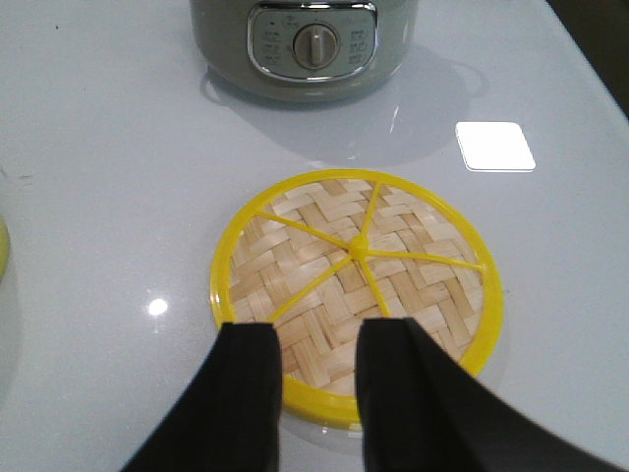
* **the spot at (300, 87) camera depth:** 47.7cm.
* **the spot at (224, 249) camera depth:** 37.7cm.
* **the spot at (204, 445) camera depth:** 6.9cm.
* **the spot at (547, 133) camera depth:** 51.3cm.
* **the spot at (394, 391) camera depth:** 8.6cm.
